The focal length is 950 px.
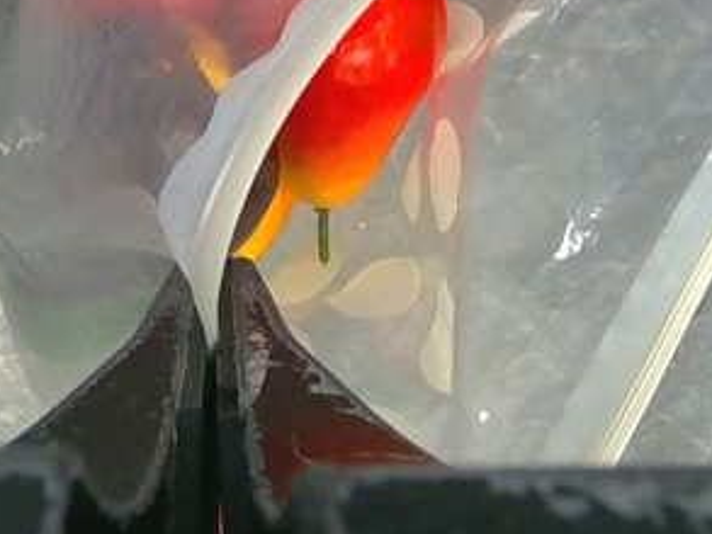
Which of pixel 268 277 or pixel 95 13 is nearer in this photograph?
pixel 95 13

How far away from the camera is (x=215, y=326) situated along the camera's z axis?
0.116 metres

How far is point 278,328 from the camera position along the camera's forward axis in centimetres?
11.5

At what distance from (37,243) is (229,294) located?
241 mm

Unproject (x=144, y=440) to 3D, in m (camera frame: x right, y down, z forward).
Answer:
(-0.018, 0.015, 0.082)

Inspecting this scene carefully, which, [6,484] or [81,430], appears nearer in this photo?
[6,484]

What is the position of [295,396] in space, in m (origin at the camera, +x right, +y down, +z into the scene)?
(-0.006, 0.012, 0.094)

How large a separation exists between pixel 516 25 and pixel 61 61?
7.04 inches

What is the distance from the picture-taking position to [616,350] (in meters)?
0.422

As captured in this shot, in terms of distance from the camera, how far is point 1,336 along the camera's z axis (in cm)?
35.2

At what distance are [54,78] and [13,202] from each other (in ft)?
0.161

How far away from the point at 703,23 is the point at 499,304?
0.468 ft

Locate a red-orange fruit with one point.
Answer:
(373, 74)

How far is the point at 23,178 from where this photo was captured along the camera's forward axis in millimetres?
341

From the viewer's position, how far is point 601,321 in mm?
418

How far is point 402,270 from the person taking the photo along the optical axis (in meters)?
0.388

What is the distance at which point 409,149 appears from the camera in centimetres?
37.6
